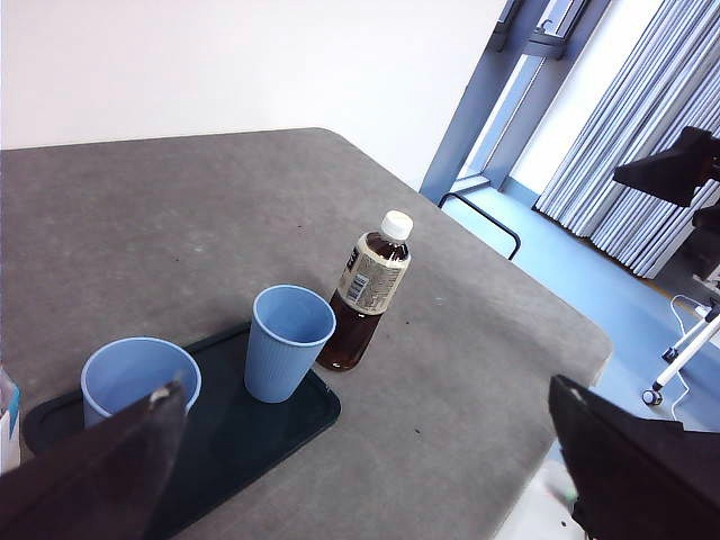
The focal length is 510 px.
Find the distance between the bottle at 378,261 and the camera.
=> ~533 millimetres
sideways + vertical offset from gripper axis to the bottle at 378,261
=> Right by 9 millimetres, then down by 107 millimetres
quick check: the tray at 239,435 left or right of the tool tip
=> Left
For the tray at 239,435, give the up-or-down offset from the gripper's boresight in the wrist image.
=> Down by 262 millimetres
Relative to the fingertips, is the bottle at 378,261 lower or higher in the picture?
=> Higher
